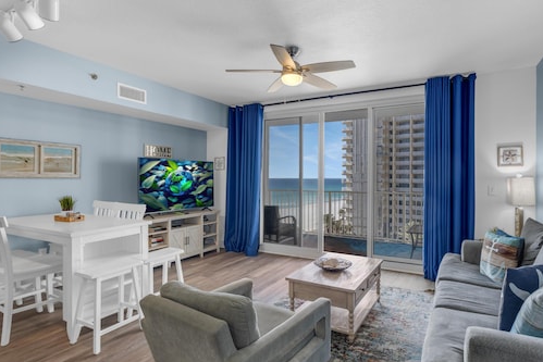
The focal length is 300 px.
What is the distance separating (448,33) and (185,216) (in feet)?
13.5

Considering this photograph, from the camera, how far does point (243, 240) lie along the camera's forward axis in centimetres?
529

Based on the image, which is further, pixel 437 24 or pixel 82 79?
pixel 82 79

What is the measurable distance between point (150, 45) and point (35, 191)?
7.17 ft

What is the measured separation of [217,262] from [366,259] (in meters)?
2.51

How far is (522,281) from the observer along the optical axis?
1.47 metres

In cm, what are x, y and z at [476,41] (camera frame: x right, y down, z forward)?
(193, -131, 263)

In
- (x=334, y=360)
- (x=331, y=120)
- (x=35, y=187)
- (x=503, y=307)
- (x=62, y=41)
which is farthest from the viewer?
(x=331, y=120)

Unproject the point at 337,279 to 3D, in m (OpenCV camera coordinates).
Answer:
(0.56, 0.83, 2.47)

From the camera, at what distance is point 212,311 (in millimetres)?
1296

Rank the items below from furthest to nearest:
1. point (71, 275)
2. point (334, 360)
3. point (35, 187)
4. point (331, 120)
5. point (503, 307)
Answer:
1. point (331, 120)
2. point (35, 187)
3. point (71, 275)
4. point (334, 360)
5. point (503, 307)

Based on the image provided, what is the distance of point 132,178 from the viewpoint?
471cm

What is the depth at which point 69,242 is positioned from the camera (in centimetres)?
252

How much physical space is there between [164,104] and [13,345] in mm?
2971

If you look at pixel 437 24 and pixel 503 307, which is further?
pixel 437 24

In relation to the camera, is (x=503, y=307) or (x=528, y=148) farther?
(x=528, y=148)

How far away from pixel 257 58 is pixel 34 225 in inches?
102

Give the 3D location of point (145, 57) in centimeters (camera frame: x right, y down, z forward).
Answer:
(-132, -132, 336)

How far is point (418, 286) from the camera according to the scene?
343 centimetres

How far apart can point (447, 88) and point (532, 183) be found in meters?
1.44

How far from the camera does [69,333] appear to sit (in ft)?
8.33

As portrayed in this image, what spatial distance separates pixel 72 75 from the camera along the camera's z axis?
3363 millimetres

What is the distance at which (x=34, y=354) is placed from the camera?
7.86 feet
